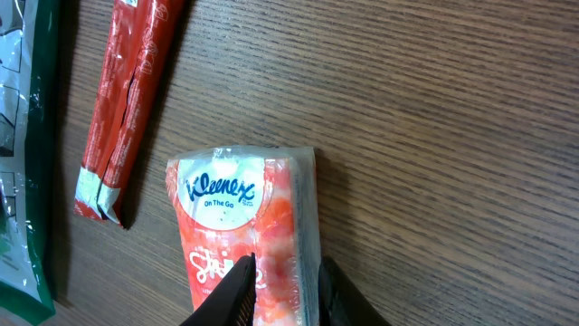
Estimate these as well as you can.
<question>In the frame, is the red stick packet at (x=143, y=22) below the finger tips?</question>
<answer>No</answer>
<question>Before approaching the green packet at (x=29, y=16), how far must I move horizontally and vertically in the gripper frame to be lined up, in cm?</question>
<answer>Left: 12.2 centimetres, up: 7.6 centimetres</answer>
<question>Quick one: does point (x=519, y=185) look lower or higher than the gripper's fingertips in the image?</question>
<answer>Higher</answer>
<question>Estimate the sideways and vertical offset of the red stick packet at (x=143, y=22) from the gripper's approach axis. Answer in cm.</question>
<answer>Left: 6.0 centimetres, up: 7.4 centimetres</answer>
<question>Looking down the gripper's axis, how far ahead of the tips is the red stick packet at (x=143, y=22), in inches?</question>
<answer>About 2.4 inches</answer>
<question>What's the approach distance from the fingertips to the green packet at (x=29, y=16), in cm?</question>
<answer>About 8.1 centimetres</answer>
